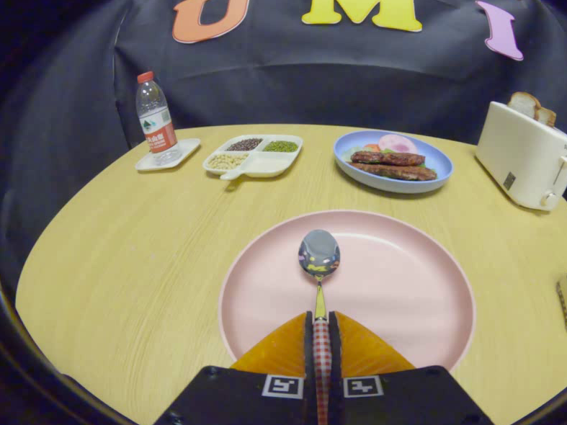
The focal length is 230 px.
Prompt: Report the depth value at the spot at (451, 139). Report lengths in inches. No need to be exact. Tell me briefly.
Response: About 22in from the camera.

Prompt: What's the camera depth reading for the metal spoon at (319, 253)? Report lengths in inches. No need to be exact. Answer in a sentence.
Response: The depth is 7in.

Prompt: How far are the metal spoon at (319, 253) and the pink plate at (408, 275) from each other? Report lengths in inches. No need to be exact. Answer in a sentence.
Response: They're about 4in apart.

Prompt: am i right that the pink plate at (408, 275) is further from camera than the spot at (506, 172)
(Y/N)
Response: N.

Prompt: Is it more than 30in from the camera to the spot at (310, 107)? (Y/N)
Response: N.

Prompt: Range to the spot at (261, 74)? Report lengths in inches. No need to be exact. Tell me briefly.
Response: Estimated at 23in.

